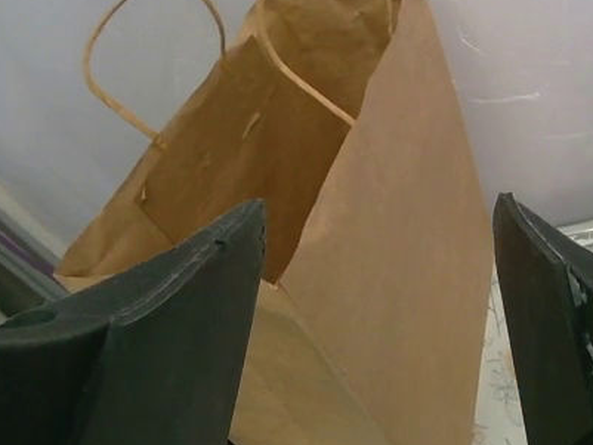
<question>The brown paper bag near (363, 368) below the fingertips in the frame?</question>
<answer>Yes.</answer>
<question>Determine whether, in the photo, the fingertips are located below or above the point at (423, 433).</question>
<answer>Above.</answer>
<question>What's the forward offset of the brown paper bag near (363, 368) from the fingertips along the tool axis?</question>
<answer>Approx. 0.5 inches.</answer>
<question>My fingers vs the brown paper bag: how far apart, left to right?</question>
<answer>0.4 inches to the left.</answer>
